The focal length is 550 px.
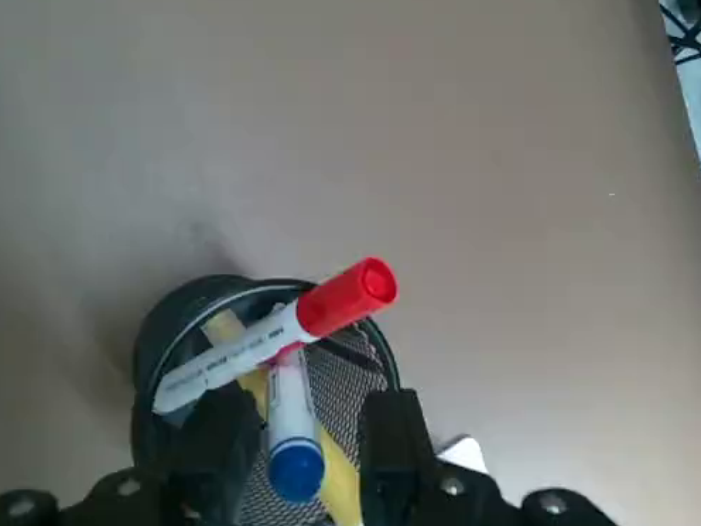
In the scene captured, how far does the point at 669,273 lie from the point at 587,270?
0.084 meters

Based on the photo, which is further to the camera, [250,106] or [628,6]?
[628,6]

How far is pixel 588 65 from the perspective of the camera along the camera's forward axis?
362 millimetres

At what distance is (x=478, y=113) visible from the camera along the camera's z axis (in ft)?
1.067

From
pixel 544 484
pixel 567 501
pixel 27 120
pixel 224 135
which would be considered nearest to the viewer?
pixel 567 501

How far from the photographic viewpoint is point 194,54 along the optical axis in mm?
256

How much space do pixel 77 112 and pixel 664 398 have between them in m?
0.422

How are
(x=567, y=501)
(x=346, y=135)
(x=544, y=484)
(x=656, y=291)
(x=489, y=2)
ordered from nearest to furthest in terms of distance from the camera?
(x=567, y=501)
(x=346, y=135)
(x=489, y=2)
(x=544, y=484)
(x=656, y=291)

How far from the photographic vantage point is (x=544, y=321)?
0.352m

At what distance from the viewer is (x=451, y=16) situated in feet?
1.035

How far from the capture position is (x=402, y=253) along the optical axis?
0.306m

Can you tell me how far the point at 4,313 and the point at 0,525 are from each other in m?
0.170

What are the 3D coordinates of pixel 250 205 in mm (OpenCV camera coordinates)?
(-49, -28, 270)

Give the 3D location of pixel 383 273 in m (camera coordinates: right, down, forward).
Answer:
(0.010, 0.003, 0.158)

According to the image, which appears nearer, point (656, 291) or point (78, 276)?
point (78, 276)

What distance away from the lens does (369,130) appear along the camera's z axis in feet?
0.970

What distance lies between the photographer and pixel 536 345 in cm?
34.9

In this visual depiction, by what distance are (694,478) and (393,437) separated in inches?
16.25

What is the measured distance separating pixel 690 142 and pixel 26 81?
43.4 cm

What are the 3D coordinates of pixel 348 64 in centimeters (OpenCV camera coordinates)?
(-0.1, -10.6, 28.9)

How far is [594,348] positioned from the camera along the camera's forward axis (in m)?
0.370

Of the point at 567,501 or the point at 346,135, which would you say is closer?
the point at 567,501

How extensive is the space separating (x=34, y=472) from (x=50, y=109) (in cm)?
15.6
